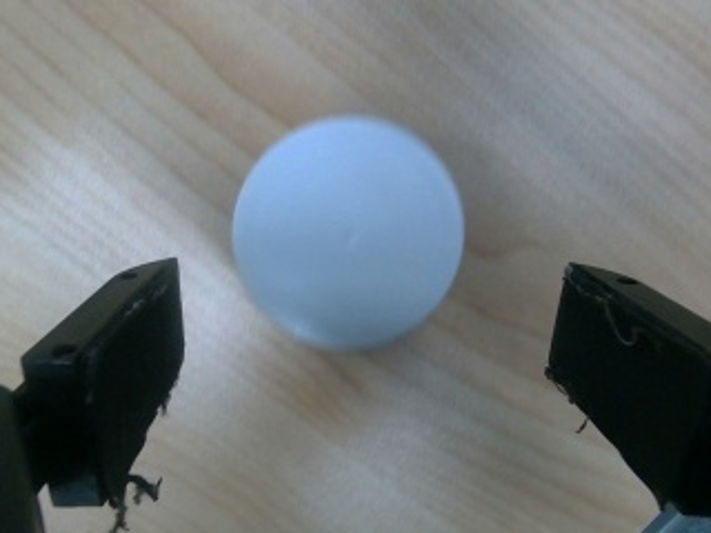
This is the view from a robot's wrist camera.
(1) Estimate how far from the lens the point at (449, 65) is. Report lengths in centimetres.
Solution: 13.2 cm
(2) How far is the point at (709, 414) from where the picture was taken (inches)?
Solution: 2.6 in
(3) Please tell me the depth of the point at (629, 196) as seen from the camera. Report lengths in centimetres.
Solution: 14.4 cm
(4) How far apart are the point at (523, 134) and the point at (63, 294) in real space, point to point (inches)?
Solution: 5.4 in
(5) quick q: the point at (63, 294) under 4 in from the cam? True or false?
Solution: false
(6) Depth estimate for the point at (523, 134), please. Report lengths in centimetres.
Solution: 13.7 cm
